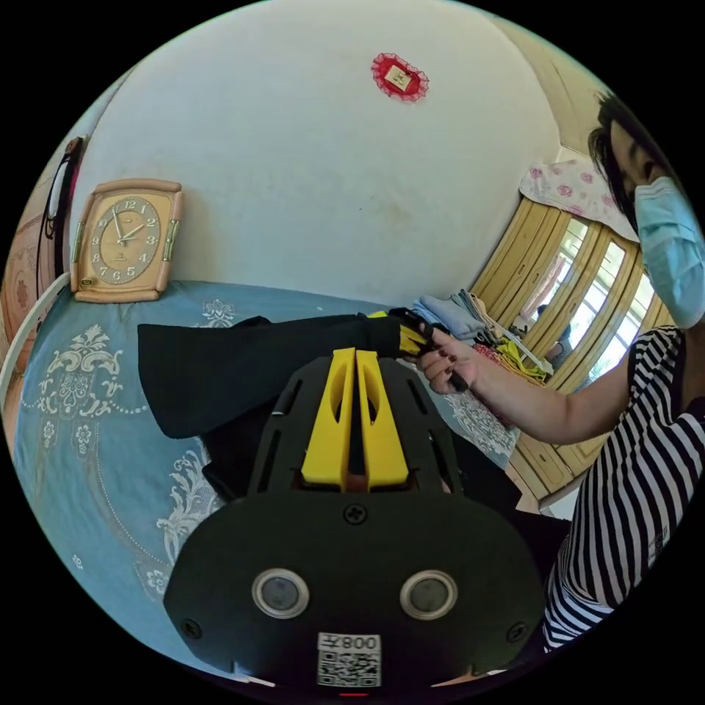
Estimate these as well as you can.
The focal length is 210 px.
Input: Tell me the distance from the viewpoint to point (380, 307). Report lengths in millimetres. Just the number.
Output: 1201
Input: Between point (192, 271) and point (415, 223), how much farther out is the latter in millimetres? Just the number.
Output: 372
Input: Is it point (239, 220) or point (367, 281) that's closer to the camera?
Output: point (239, 220)
